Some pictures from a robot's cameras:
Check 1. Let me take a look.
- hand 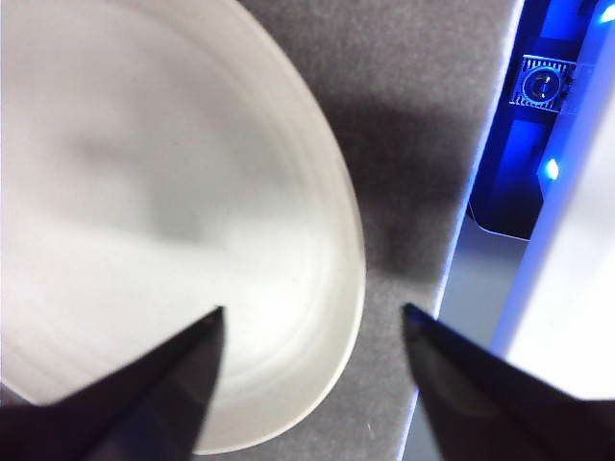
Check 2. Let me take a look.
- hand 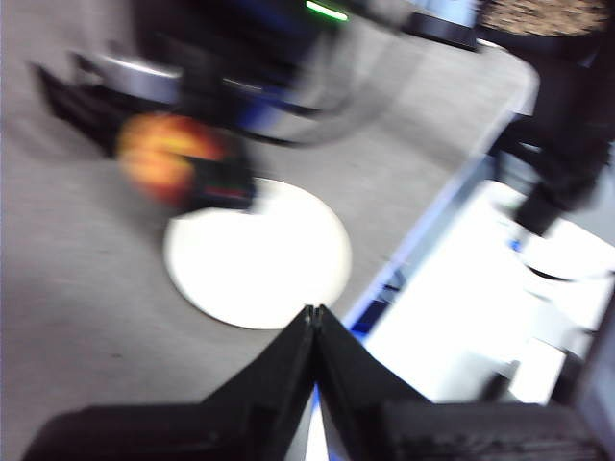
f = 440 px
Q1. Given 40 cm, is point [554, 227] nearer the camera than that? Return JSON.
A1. {"result": false}

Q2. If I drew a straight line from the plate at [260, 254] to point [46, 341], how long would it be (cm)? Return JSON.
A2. {"result_cm": 22.4}

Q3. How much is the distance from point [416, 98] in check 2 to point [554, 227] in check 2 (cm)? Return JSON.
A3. {"result_cm": 30.7}

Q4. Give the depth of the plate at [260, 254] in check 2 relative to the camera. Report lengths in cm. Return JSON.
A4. {"result_cm": 50.1}

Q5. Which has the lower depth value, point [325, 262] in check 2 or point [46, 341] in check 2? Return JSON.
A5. {"result": "point [46, 341] in check 2"}

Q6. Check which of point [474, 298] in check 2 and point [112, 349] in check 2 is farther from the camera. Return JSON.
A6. {"result": "point [474, 298] in check 2"}

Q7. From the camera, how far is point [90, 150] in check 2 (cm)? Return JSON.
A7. {"result_cm": 55.5}

